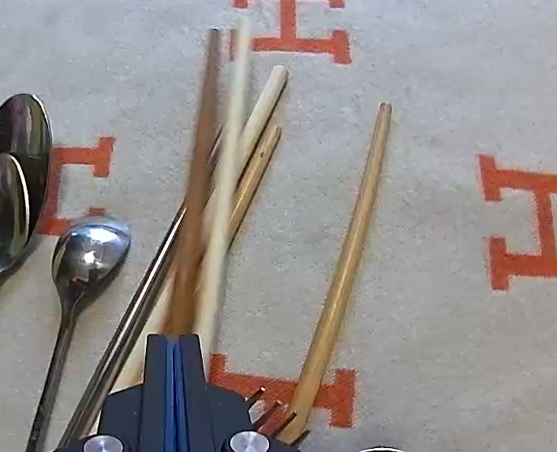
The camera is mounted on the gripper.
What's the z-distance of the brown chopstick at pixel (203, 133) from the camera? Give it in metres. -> 0.17 metres.
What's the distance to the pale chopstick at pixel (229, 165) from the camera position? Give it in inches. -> It's 6 inches away.
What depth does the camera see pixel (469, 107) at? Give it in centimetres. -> The camera is 16 centimetres from pixel (469, 107).
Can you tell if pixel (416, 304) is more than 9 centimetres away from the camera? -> yep
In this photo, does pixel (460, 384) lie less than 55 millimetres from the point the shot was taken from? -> nope
